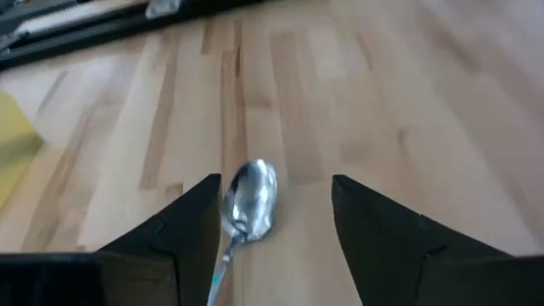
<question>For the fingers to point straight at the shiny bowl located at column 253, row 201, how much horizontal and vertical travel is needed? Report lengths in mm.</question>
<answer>7 millimeters to the left and 68 millimeters down, roughly.</answer>
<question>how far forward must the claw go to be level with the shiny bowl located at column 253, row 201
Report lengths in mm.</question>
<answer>Looks like 99 millimeters.</answer>
